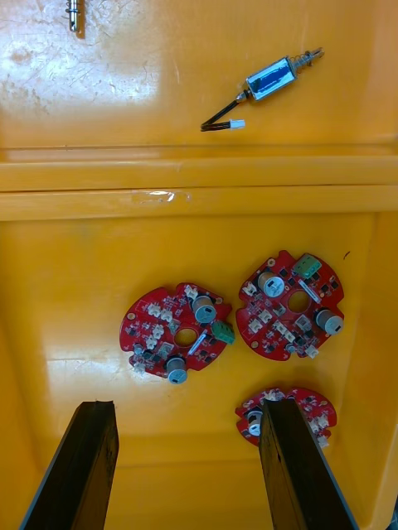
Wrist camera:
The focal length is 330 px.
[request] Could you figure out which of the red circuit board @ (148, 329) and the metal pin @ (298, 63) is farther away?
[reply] The red circuit board.
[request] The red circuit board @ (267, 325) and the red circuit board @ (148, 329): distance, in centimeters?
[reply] 9.6 cm.
